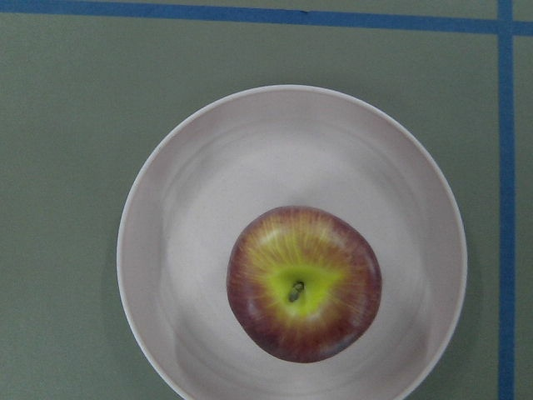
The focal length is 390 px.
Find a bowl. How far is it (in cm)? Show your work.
Location: (263, 149)
Opposite edges: (117, 242), (465, 242)
Size in the image = 465 − 117 = 348 px
True size ≈ 19.9 cm
Distance = focal length × true size ÷ size in the image = 390 × 19.9 ÷ 348 = 22.3 cm
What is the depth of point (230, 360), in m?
0.238
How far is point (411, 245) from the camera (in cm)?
23.8
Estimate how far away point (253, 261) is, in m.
0.179
